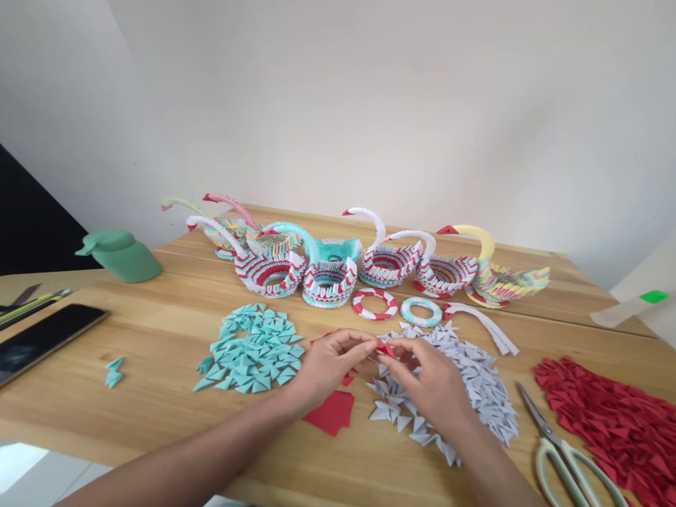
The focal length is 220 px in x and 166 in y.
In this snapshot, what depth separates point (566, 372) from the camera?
1.189 ft

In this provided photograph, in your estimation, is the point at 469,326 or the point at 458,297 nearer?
the point at 469,326

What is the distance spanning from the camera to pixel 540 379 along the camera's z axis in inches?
13.73

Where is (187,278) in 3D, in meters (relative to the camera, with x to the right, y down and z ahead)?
(-0.338, 0.074, 0.520)

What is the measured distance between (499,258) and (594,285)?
0.852 feet

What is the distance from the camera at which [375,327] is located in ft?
1.381

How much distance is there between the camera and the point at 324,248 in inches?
22.08

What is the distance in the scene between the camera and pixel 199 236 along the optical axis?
0.679 meters

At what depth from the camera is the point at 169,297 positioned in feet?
1.529

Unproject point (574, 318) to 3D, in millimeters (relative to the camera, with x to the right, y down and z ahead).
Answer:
(553, 201, 487)

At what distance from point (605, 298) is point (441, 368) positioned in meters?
0.670

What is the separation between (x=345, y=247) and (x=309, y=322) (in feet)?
0.814

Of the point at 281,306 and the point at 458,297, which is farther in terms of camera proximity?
the point at 458,297

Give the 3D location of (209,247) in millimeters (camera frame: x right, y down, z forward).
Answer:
(-344, -20, 615)

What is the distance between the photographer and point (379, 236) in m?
0.439

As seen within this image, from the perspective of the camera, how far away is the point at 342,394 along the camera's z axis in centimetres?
32.3

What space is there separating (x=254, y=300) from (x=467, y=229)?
0.478 metres

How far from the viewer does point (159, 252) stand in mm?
604

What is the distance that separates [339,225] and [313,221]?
0.097 m

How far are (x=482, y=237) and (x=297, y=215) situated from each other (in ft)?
1.942
